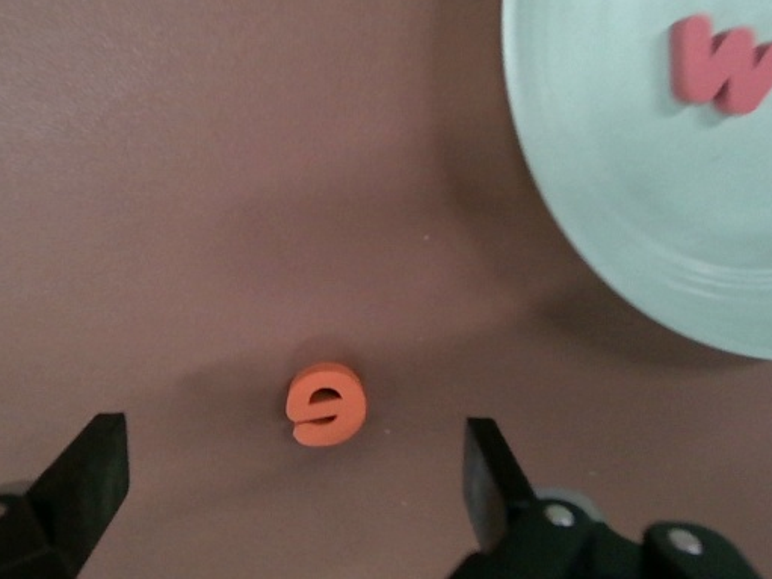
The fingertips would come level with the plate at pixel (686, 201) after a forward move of 0.025 metres.
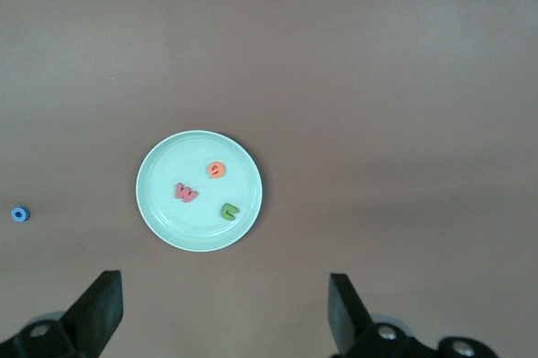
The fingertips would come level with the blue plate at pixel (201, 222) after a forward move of 0.412 metres.
